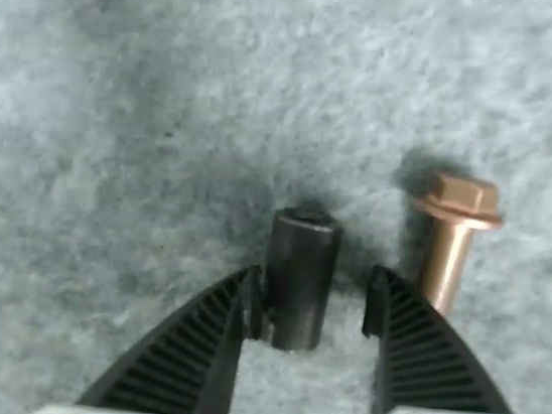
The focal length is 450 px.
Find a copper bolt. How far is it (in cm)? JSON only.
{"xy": [450, 237], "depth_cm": 10.8}
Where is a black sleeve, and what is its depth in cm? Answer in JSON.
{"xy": [303, 267], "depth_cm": 11.0}
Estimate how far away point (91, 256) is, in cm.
14.2
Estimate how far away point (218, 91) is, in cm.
12.8
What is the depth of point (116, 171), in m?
0.137
